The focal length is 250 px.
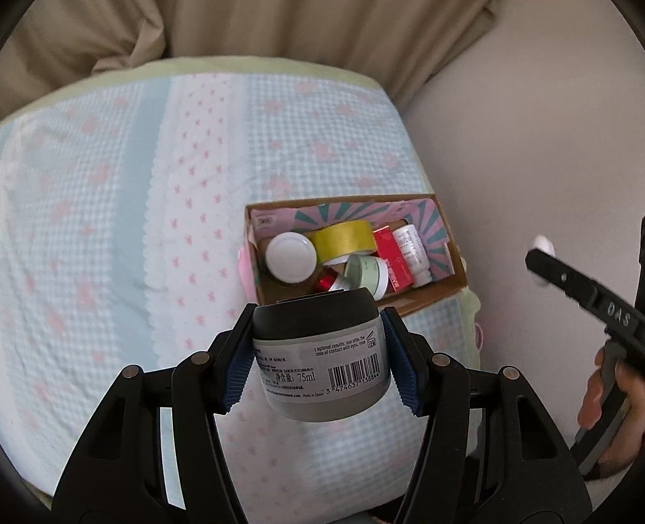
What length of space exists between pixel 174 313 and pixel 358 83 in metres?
0.710

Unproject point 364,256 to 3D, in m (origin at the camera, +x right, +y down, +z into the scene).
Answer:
(0.061, -0.008, 0.367)

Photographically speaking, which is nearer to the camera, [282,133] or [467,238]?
[282,133]

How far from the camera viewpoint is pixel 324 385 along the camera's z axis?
7.9 centimetres

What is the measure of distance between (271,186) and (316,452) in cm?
45.0

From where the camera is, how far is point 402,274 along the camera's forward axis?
15.82 inches

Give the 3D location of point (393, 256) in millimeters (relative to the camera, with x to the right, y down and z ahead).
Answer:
(117, -9, 406)

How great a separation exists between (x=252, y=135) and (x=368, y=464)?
0.639 meters

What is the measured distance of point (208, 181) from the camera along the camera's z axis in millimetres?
380

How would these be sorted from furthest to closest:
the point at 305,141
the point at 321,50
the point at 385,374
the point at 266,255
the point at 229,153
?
the point at 321,50 → the point at 305,141 → the point at 229,153 → the point at 266,255 → the point at 385,374

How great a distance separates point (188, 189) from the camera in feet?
1.198

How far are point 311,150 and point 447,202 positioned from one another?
0.485m

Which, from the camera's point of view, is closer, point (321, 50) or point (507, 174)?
point (507, 174)

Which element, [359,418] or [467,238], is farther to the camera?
[467,238]

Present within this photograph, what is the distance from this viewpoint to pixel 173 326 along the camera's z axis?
1.020ft

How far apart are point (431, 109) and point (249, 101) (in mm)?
610

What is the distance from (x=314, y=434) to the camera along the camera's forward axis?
0.328m

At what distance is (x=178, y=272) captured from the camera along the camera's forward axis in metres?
0.333

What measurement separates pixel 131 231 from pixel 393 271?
1.421ft

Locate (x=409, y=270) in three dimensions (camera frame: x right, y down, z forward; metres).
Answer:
(0.146, 0.015, 0.409)

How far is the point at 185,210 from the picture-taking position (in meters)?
0.356

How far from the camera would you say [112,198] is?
311 mm

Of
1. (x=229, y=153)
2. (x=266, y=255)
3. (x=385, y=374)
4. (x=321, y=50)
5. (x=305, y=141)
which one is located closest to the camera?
(x=385, y=374)
